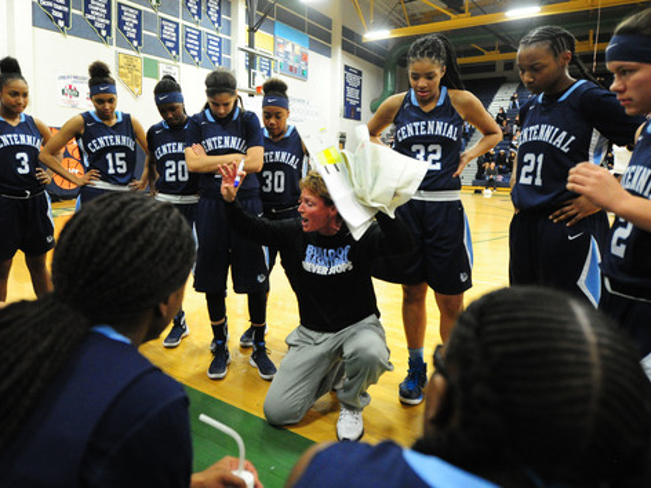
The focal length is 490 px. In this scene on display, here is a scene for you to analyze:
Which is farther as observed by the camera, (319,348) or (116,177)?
(116,177)

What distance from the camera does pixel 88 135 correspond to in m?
3.75

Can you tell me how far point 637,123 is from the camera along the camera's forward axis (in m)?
2.32

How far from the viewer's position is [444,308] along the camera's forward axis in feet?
10.0

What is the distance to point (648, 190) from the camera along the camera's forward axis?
162 cm

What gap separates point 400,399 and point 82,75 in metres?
9.02

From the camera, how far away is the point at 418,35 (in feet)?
59.1

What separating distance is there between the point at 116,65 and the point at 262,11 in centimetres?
575

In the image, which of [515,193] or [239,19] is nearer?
[515,193]

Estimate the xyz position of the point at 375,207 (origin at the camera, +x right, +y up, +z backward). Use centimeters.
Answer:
(23, 17, -229)

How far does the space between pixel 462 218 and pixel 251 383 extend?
5.42 feet

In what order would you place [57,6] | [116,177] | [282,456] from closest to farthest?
[282,456], [116,177], [57,6]

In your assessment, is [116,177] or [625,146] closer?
[625,146]

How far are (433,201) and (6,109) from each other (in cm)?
317

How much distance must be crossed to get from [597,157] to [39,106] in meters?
8.95

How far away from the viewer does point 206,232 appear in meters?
3.30

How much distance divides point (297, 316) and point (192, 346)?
42.4 inches

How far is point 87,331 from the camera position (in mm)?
950

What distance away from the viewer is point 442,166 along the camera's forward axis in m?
2.97

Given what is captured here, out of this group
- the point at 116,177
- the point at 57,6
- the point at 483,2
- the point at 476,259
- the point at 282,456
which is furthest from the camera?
the point at 483,2

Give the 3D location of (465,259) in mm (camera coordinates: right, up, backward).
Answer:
(819, -94, -2999)

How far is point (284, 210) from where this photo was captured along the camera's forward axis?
3750 millimetres

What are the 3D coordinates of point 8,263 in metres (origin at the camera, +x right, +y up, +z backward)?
(-2.38, -0.15, -3.52)
